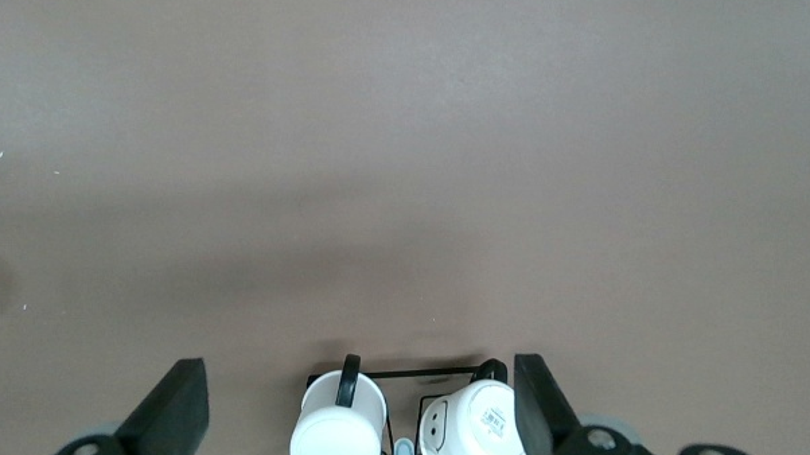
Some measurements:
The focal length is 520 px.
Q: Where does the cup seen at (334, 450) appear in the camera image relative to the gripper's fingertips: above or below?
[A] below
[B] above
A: A
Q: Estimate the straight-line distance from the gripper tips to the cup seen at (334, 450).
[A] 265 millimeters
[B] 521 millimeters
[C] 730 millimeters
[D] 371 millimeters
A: D
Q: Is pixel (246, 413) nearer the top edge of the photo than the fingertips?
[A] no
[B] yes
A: A
